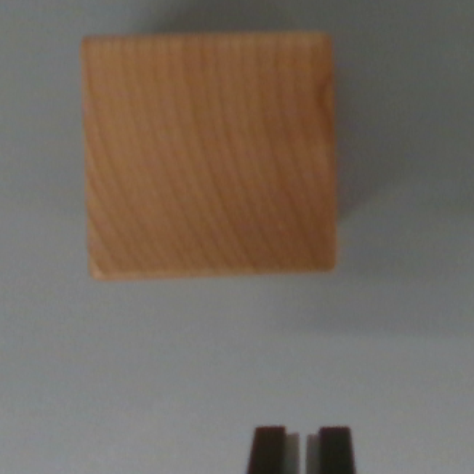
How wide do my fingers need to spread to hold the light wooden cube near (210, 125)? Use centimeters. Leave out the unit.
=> 4.3
